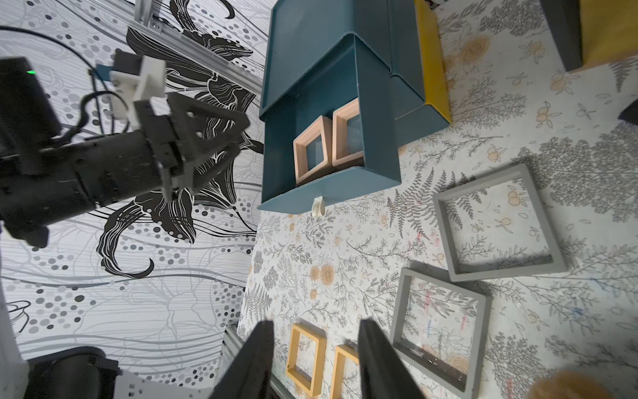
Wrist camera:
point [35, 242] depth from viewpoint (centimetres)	21.6
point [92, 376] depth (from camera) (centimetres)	30.6
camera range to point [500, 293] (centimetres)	29.4
